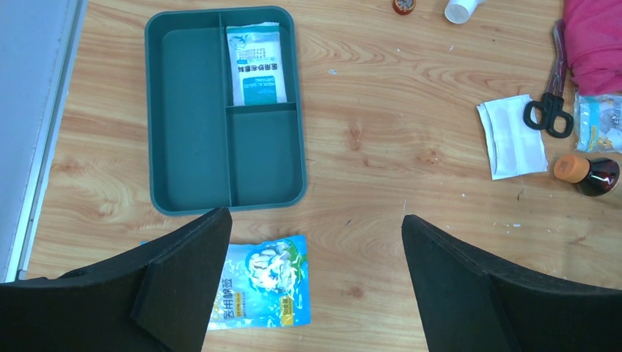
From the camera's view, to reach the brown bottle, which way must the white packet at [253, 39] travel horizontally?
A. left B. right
B
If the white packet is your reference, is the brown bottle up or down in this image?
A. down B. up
A
